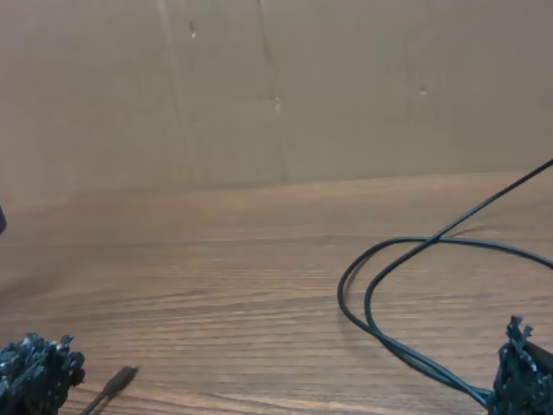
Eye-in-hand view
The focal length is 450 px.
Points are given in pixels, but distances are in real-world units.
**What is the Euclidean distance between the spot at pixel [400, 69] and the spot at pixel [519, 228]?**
Around 0.241 m, point to point.

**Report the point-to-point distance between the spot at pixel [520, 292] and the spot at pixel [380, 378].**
0.150 m

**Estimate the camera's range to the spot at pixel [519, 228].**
Maybe 0.457 m.

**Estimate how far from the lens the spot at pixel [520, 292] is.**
It's about 0.374 m away.

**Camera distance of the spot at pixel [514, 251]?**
Around 0.422 m.

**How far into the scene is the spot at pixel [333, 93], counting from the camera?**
The depth is 0.595 m.

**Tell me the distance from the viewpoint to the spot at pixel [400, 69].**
Roughly 0.561 m.

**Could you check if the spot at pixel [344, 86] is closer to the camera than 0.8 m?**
Yes.

